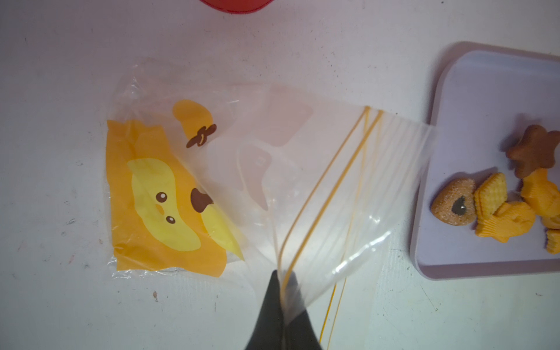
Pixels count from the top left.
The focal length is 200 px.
The depth at the resealable bag at column 169, row 194 is 16.7 cm.
The depth of pixel column 329, row 319 is 22.1 cm.
From the viewpoint of this photo, pixel column 511, row 256 is 25.0 cm away.
Pixel column 295, row 295 and pixel column 184, row 205 differ in depth, and the closer of them is pixel column 295, row 295.
Between pixel column 435, row 309 and pixel column 161, row 303, the greater distance from the camera belongs to pixel column 435, row 309.
The distance from pixel column 435, row 309 to the resealable bag at column 169, row 194 is 33.0 cm.
